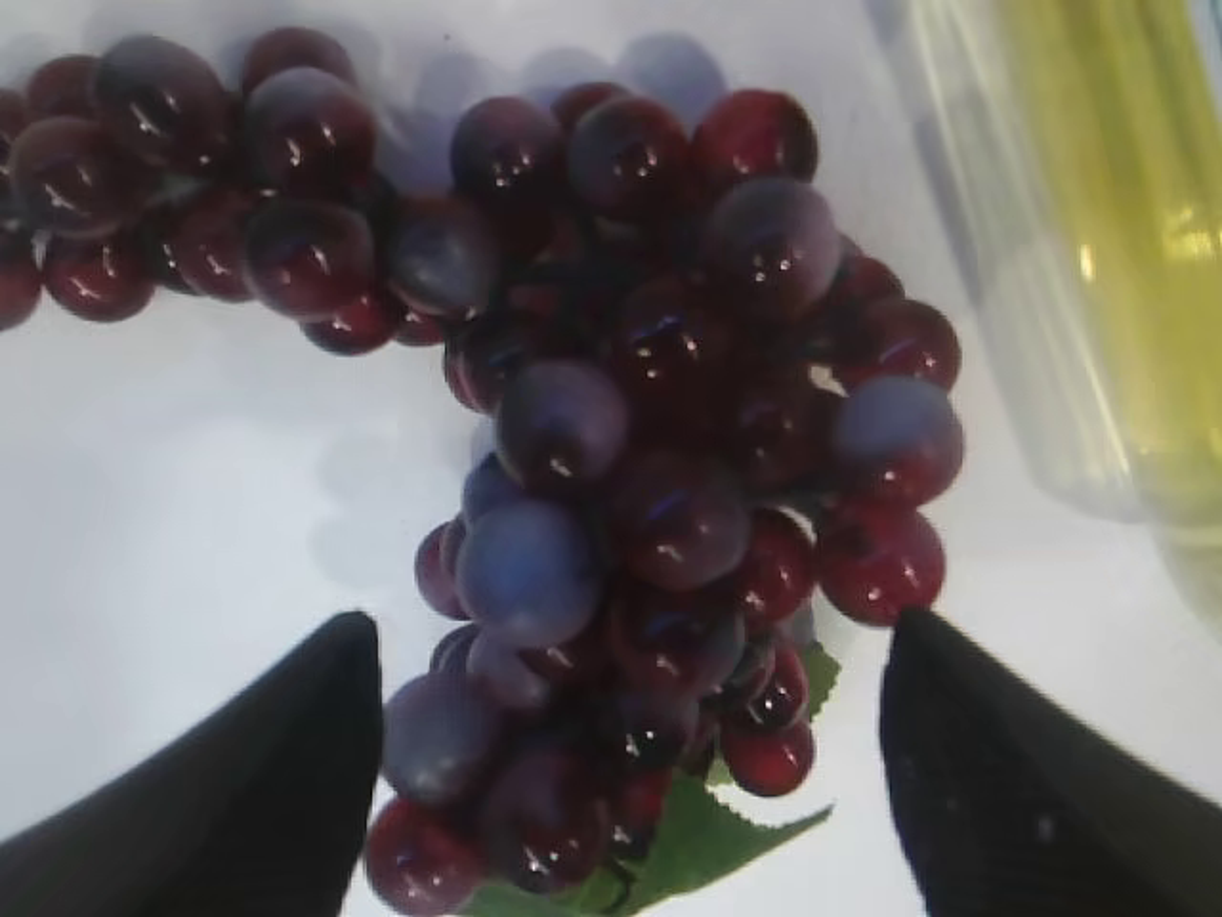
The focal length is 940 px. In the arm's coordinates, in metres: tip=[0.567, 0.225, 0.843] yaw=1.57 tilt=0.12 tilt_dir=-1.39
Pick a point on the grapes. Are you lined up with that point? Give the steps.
Grapes: at (631, 461)
Going straight down, the gripper lands at: (635, 644)
Error right in the picture: about -0.002 m
Error up in the picture: about 0.024 m
Picture right, in the arm's axes = (cos(yaw), sin(yaw)) = (cos(1.57), sin(1.57)) = (0.001, 1.000)
Picture up, in the arm's axes = (-sin(yaw), cos(yaw)) = (-1.000, 0.001)
Move = error right * picture right + error up * picture up = -0.002 * (0.001, 1.000) + 0.024 * (-1.000, 0.001) = (-0.024, -0.002) m
New position = tip + move = (0.567, 0.225) + (-0.024, -0.002) = (0.543, 0.223) m
Length of the move = sqrt((-0.024)^2 + (-0.002)^2) = 0.024 m
Lined up (within 0.02 m)? 0.024 >= 0.02, so no
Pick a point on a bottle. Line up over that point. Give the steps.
Bottle: at (1070, 251)
Going straight down, the gripper lands at: (635, 644)
Error right in the picture: about 0.070 m
Error up in the picture: about 0.040 m
Picture right, in the arm's axes = (cos(yaw), sin(yaw)) = (cos(1.57), sin(1.57)) = (0.001, 1.000)
Picture up, in the arm's axes = (-sin(yaw), cos(yaw)) = (-1.000, 0.001)
Move = error right * picture right + error up * picture up = 0.070 * (0.001, 1.000) + 0.040 * (-1.000, 0.001) = (-0.040, 0.070) m
New position = tip + move = (0.567, 0.225) + (-0.040, 0.070) = (0.527, 0.295) m
Length of the move = sqrt((-0.040)^2 + 0.070^2) = 0.081 m
Lined up before the move (within 0.02 m)? 0.081 >= 0.02, so no
